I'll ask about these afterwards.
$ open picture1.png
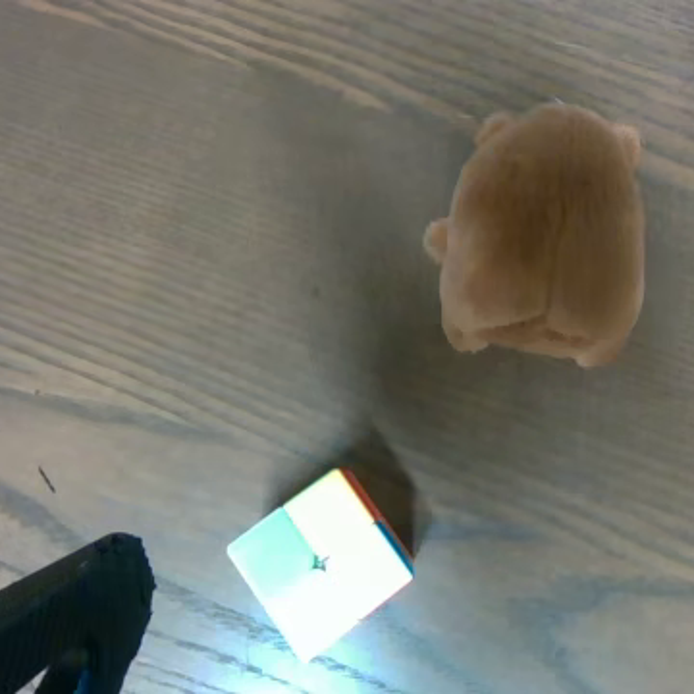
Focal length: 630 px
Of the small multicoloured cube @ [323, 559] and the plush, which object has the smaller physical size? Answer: the small multicoloured cube
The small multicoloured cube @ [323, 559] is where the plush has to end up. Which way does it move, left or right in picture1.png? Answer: left
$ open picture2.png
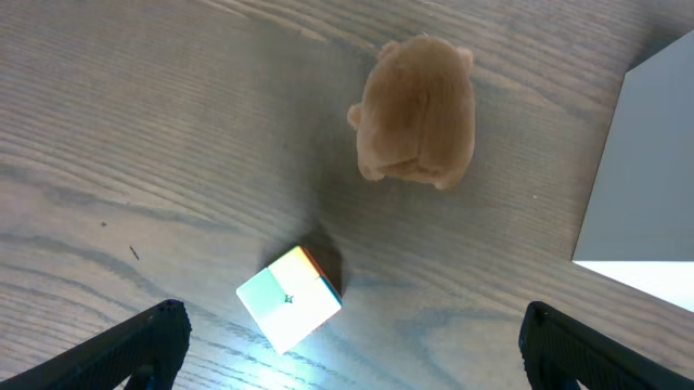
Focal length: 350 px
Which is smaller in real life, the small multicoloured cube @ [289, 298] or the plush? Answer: the small multicoloured cube
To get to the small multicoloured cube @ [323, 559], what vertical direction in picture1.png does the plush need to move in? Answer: down
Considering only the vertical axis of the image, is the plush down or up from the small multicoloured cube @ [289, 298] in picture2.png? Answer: up
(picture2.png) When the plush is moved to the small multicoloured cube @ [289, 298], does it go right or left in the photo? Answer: left
